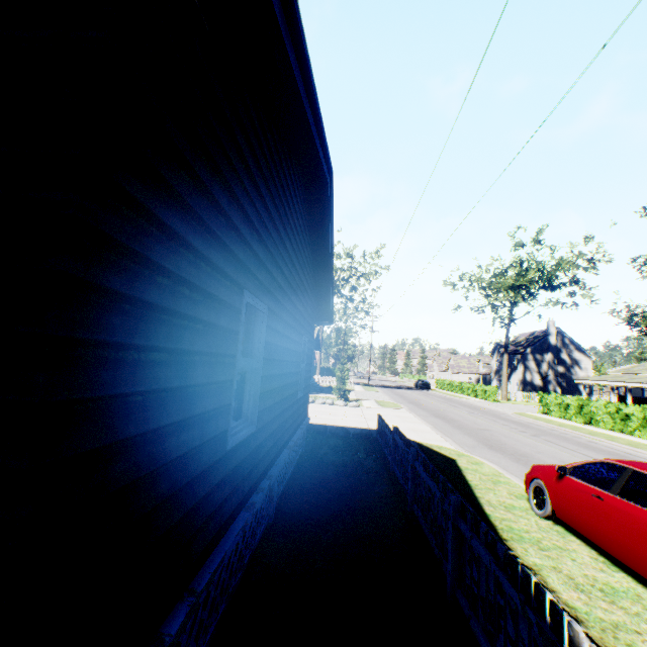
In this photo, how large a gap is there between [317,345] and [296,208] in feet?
109

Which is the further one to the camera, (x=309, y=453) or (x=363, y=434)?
(x=363, y=434)

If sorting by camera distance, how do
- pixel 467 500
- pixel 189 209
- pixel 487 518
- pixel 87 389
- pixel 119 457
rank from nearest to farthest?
pixel 87 389 → pixel 119 457 → pixel 189 209 → pixel 487 518 → pixel 467 500

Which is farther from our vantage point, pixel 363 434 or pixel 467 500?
pixel 363 434

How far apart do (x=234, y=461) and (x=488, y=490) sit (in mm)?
7273

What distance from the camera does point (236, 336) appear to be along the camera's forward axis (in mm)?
3186

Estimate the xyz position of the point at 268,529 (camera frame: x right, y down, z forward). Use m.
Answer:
(-0.94, 3.52, 5.54)

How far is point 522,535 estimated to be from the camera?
5.81m

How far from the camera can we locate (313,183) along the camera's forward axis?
6816 millimetres

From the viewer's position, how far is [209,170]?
236cm

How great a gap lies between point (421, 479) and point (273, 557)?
2942 mm

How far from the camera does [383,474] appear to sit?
8875 millimetres

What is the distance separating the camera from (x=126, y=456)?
1.65 metres

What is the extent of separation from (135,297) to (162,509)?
1357mm

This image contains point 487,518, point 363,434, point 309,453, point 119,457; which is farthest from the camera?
point 363,434

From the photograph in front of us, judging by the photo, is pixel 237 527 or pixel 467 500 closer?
pixel 237 527

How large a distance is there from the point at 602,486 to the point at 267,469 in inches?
217

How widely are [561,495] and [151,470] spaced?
7269 mm

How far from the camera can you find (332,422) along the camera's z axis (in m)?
16.4

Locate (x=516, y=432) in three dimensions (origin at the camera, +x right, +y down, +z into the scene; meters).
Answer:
(10.56, 5.96, 17.73)

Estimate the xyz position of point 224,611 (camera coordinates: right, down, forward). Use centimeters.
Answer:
(-111, 325, 365)

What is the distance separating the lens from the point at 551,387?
4844 cm

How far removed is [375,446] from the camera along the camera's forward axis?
1173cm
